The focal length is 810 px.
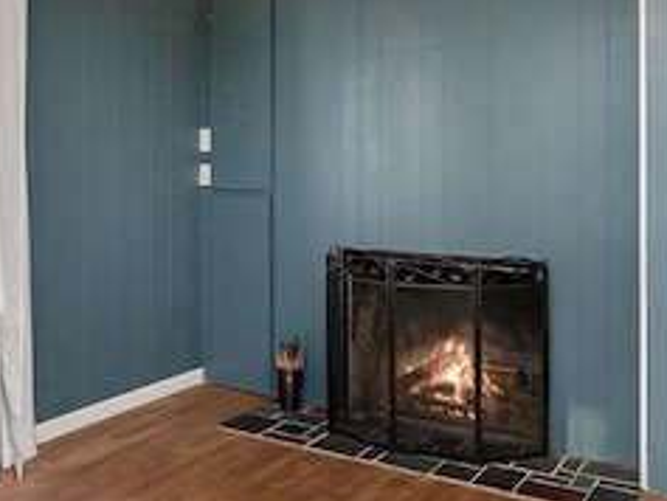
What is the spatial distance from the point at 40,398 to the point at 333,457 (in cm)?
143

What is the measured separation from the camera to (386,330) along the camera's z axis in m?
4.22

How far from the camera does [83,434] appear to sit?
13.3ft

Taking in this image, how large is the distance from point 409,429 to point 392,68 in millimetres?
1842

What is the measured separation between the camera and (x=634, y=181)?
3.81 meters

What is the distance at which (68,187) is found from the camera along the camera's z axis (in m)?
3.99

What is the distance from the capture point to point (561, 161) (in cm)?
395

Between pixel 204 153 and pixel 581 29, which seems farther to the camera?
pixel 204 153

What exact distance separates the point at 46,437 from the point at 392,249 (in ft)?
6.55

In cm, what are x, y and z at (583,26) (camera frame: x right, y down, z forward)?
(116, -107, 383)

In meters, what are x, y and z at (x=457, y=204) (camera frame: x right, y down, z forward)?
(0.61, -0.26, 4.23)

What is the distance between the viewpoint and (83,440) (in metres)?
3.99

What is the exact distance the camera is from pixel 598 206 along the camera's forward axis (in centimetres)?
390

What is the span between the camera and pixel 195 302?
4.98 m

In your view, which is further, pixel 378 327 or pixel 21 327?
pixel 378 327

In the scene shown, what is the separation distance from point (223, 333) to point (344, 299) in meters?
1.03

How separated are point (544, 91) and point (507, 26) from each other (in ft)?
1.21

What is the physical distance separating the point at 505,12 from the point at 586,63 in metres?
0.47

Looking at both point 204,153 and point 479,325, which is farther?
point 204,153

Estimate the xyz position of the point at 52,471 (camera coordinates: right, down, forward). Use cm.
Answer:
(-125, 96, 360)

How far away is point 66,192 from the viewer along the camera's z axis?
13.0 feet
